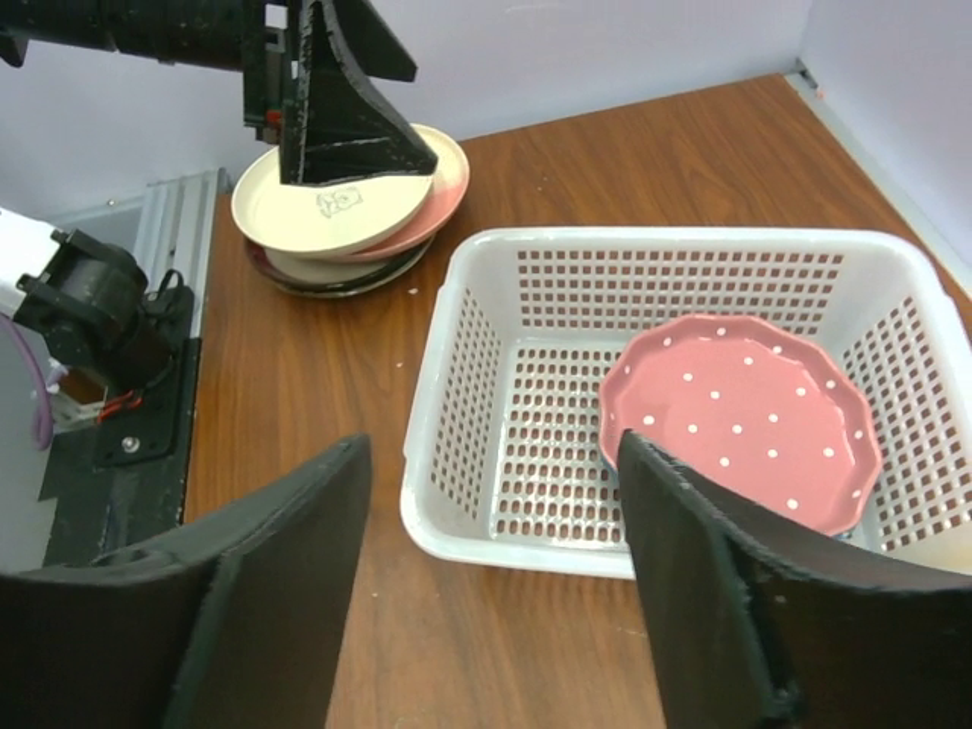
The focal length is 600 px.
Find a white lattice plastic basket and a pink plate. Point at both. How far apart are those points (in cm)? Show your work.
White lattice plastic basket: pixel (508, 486), depth ≈ 47.1 cm
Pink plate: pixel (737, 395), depth ≈ 45.3 cm
Gap in the image plane ≈ 18.8 cm
Depth gap = 47.1 − 45.3 = 1.8 cm
Distance = √(gap in the image plane² + depth gap²) = √(18.8² + 1.8²) = 18.9 cm
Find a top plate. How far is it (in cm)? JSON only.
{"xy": [292, 219], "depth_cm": 59.1}
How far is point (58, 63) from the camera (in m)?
0.606
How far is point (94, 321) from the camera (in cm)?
45.3
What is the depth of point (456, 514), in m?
0.407
